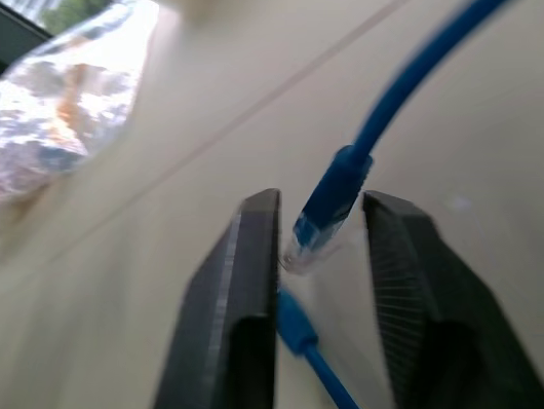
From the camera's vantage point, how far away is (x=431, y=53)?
0.069 metres

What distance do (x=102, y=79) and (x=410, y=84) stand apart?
422 millimetres

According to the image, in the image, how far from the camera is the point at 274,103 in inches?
8.30

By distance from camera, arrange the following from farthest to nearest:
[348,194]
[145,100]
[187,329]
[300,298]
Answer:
1. [145,100]
2. [300,298]
3. [348,194]
4. [187,329]

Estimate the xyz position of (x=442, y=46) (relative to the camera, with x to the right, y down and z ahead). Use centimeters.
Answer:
(2.9, -2.7, 6.8)

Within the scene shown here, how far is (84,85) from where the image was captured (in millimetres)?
424

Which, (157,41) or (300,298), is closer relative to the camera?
(300,298)

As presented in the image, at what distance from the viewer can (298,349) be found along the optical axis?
0.124m

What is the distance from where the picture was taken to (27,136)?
1.344 ft

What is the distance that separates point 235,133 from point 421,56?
0.540ft

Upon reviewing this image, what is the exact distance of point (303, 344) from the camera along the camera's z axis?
12.4 centimetres

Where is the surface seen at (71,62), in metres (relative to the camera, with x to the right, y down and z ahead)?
(-0.222, -0.158, 0.437)

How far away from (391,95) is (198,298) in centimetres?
4.9

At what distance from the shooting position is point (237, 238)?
0.075m

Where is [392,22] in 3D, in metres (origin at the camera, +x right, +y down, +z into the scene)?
(0.053, -0.080, 0.175)

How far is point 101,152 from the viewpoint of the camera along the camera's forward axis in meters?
0.388

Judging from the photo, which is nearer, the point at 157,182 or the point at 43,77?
the point at 157,182

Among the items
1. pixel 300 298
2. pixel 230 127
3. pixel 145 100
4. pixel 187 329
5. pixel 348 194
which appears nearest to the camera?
pixel 187 329

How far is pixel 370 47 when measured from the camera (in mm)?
178

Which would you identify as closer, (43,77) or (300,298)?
(300,298)

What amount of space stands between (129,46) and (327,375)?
43.2 cm

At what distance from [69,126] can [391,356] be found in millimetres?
419
